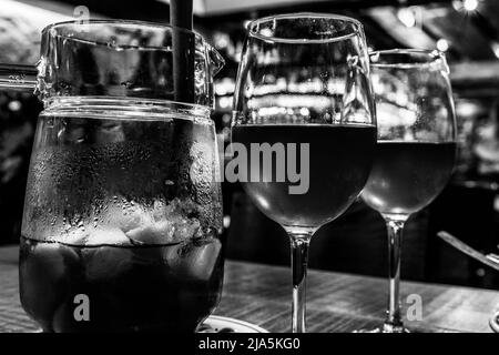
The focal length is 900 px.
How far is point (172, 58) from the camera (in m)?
0.495
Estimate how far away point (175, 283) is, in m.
0.484
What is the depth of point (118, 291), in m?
0.473
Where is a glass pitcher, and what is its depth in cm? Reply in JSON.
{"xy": [121, 181], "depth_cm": 47.4}
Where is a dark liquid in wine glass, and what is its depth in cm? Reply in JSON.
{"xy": [324, 172], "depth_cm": 52.1}
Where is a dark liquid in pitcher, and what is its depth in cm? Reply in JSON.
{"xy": [120, 286], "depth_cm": 47.3}
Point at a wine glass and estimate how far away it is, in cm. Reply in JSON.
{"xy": [303, 127], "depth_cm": 51.9}
